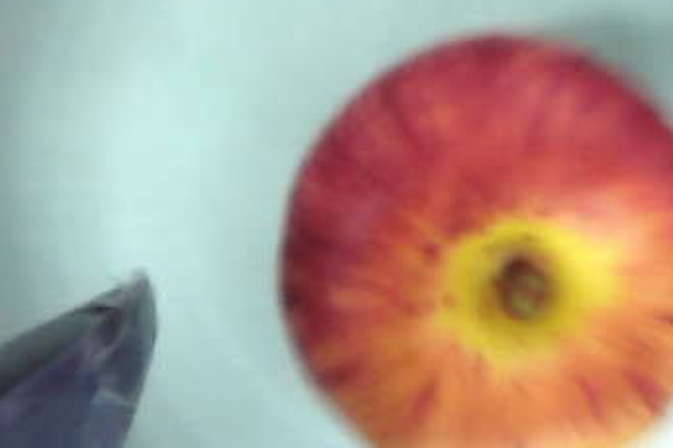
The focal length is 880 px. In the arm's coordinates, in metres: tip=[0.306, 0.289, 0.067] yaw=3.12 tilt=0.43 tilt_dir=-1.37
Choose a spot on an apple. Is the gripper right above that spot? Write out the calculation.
Apple: pixel (501, 263)
Where the gripper would land: (464, 302)
Gap right in the image ≈ 0.006 m
Gap up in the image ≈ 0.008 m
Image right, in the arm's axes = (cos(yaw), sin(yaw)) = (cos(3.12), sin(3.12)) = (-1.000, 0.022)
Image up, in the arm's axes = (-sin(yaw), cos(yaw)) = (-0.022, -1.000)
Move = gap right × image right + gap up × image up = 0.006 × (-1.000, 0.022) + 0.008 × (-0.022, -1.000) = (-0.006, -0.008) m
Goal = tip + move = (0.306, 0.289) + (-0.006, -0.008) = (0.300, 0.281) m
Length of the move = √((-0.006)² + (-0.008)²) = 0.010 m
Lined up (within 0.02 m)? 0.010 < 0.02, so yes
